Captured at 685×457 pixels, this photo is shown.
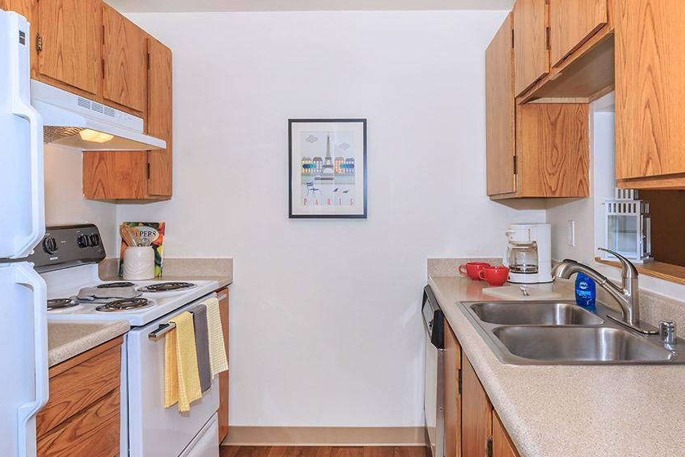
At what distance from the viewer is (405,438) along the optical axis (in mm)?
3175

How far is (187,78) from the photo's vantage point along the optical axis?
10.4 ft

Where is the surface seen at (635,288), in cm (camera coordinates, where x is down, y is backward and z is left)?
(18, -178, -85)

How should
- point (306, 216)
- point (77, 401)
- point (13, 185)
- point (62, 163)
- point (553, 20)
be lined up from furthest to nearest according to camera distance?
point (306, 216)
point (62, 163)
point (553, 20)
point (77, 401)
point (13, 185)

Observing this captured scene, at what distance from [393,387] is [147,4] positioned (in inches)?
96.1

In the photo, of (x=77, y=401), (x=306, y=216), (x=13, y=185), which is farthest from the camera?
(x=306, y=216)

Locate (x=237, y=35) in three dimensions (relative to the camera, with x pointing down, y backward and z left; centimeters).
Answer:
(-105, -319, 58)

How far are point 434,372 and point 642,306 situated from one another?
96 centimetres

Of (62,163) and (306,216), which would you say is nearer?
(62,163)

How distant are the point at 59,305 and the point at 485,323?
1529mm

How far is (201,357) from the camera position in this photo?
7.84ft

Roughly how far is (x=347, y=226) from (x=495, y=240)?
80cm

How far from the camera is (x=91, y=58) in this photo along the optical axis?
2311mm

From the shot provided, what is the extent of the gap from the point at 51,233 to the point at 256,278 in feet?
3.74

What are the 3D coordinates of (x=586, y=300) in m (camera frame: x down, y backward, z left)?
(0.26, -2.16, -0.87)

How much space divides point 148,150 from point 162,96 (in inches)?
14.8

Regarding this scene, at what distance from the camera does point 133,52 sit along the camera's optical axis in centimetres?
272

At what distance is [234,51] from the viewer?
3192 millimetres

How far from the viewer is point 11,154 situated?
1.11 metres

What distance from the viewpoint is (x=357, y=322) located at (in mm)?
3186

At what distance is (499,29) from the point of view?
304cm

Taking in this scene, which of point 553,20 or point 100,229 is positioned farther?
point 100,229

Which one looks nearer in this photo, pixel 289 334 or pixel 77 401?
pixel 77 401
